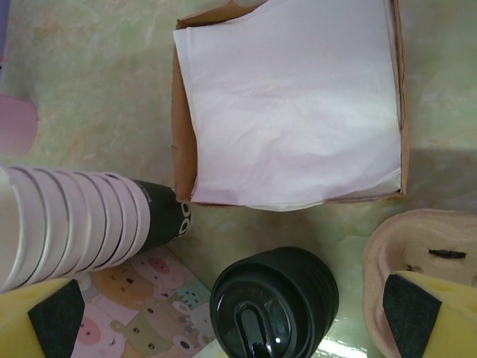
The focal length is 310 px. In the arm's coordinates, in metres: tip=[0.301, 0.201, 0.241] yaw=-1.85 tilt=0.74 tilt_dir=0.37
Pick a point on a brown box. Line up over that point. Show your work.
Brown box: pixel (177, 136)
Spot straight below the gripper: (348, 233)
Error right in the picture ≈ -0.157 m
Error up in the picture ≈ 0.104 m
Picture right, in the arm's axes = (cos(yaw), sin(yaw)) = (cos(-1.85), sin(-1.85)) = (-0.276, -0.961)
Picture up, in the arm's axes = (-sin(yaw), cos(yaw)) = (0.961, -0.276)
Move = error right × picture right + error up × picture up = -0.157 × (-0.276, -0.961) + 0.104 × (0.961, -0.276) = (0.143, 0.122) m
New position = tip + move = (0.301, 0.201) + (0.143, 0.122) = (0.444, 0.323) m
Length of the move = √(0.143² + 0.122²) = 0.188 m
Lined up before the move (within 0.02 m)? 0.188 ≥ 0.02, so no
